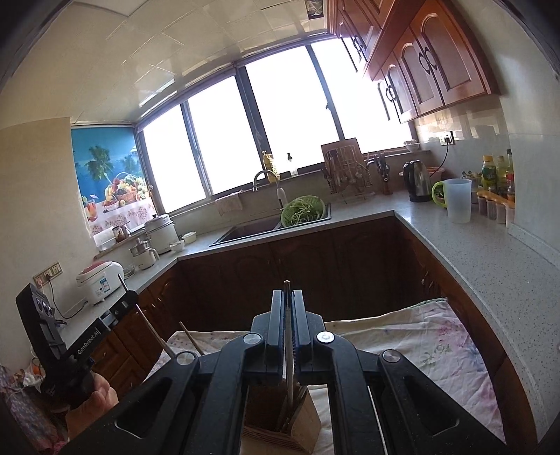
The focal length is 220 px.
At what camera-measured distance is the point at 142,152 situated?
1.89 m

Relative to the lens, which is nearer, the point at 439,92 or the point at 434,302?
the point at 434,302

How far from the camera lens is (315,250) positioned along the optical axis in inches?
46.16

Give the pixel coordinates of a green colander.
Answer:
[302, 209]

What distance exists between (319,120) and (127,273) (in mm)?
1928

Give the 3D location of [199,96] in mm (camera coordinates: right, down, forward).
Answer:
(-835, -1412, 1656)

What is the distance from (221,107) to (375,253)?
5.864 ft

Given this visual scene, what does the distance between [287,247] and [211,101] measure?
5.267 feet

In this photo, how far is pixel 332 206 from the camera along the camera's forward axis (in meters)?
1.41

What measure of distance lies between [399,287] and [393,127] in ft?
4.04

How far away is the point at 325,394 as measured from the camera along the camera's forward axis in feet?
1.04

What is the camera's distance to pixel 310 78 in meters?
1.44

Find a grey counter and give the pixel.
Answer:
(472, 245)

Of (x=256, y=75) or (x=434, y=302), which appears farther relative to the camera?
(x=256, y=75)

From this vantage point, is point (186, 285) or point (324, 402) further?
point (186, 285)

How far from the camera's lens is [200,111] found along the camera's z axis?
1.71m

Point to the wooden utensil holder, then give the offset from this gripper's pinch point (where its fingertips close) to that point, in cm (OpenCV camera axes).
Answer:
[283,420], offset (-0.2, 19.1, 7.2)

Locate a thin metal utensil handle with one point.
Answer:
(289, 364)

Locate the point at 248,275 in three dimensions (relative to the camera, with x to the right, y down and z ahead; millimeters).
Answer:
(-226, 220, 1322)

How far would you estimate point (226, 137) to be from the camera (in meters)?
1.77

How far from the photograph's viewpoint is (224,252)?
4.232 ft
